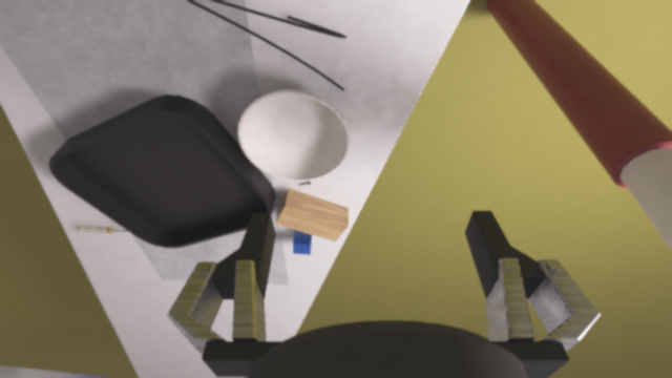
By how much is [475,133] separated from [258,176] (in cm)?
101.6

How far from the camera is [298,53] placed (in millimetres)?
400

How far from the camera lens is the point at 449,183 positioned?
4.877ft

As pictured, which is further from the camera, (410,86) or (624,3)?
(624,3)

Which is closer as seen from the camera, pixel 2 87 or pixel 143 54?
pixel 143 54

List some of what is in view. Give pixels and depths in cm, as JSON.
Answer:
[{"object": "block", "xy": [312, 215], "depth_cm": 55.4}, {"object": "cube", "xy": [301, 243], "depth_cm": 62.9}, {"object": "screwdriver", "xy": [98, 229], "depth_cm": 65.7}, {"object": "tray", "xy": [165, 173], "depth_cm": 54.9}, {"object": "bowl", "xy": [294, 135], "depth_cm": 48.3}]

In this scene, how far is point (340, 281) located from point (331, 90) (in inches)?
73.11

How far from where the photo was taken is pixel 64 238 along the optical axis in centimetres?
191.4

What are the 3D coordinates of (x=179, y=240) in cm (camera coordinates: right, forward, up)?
(-29.7, 64.8, -9.8)

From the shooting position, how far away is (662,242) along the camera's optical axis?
68.21 inches

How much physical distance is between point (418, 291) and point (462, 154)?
1.152 metres

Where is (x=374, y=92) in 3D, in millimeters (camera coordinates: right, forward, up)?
(49, 434, 122)

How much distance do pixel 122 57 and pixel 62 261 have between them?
228.7cm

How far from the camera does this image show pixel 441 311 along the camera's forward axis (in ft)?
7.875

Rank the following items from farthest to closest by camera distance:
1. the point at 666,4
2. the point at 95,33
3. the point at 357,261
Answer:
the point at 357,261, the point at 666,4, the point at 95,33

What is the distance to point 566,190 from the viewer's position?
1493 millimetres

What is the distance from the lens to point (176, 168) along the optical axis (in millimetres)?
539

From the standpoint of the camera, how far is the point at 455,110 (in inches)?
48.15
